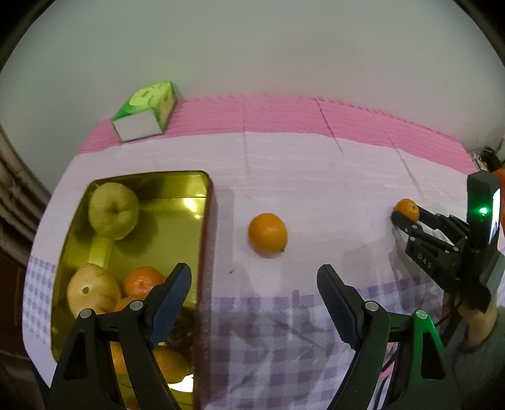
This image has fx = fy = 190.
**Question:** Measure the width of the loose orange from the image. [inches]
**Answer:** ~1.5 inches

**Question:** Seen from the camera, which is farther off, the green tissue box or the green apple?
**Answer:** the green tissue box

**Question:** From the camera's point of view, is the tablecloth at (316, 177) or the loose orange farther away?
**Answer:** the tablecloth

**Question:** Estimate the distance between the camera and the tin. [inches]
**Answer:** ~5.9 inches

